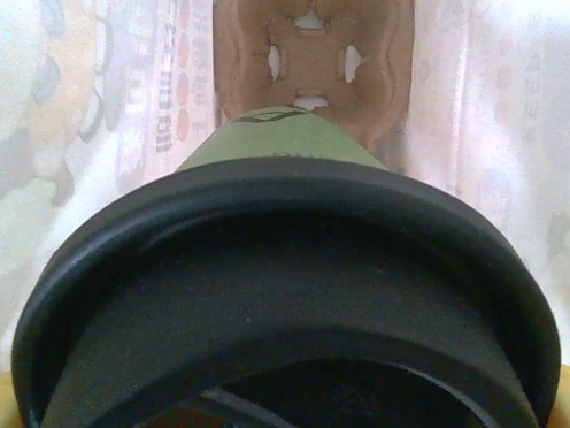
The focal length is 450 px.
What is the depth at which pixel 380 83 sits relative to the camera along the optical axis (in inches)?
9.80

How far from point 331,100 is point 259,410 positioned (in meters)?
0.234

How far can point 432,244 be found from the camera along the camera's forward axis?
0.064 meters

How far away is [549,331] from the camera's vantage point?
0.221ft

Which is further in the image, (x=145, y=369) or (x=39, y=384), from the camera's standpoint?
(x=39, y=384)

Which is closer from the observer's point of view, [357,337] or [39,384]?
[357,337]

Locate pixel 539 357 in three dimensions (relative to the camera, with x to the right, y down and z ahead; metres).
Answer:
(0.040, 0.022, 0.071)

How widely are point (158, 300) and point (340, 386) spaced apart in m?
0.031

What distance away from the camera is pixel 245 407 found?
2.48 inches

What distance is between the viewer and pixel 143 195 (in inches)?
2.40

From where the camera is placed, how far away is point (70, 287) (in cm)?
6.2

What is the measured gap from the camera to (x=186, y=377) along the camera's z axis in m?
0.049

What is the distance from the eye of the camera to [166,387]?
1.95 inches

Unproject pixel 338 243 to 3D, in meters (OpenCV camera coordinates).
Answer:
(0.007, 0.004, 0.060)

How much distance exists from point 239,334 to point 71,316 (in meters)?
0.032

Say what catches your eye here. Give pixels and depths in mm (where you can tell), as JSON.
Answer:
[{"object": "brown pulp carrier", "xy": [312, 0]}, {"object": "takeout coffee", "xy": [286, 265], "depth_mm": 56}]
